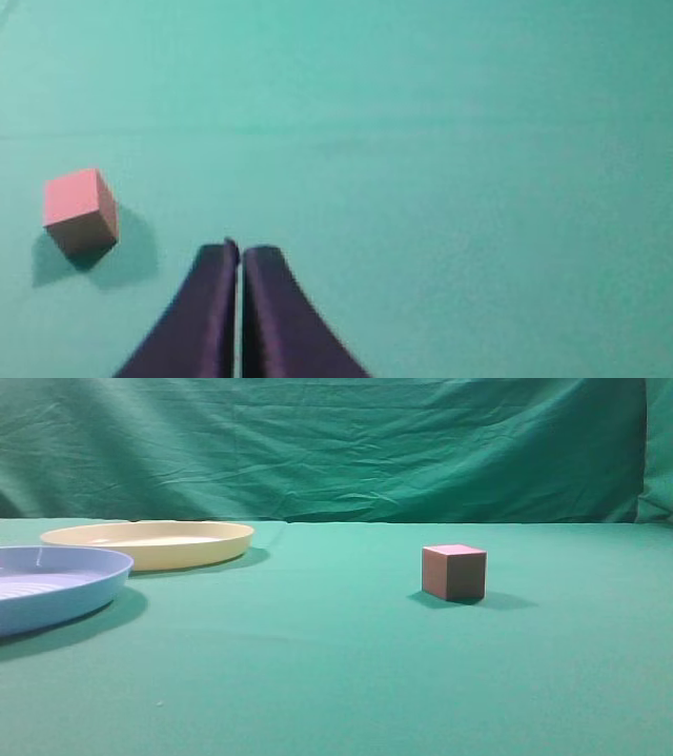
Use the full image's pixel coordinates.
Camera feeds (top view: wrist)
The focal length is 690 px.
Measured across, the cube block at column 81, row 211 comes to 3.9 centimeters.
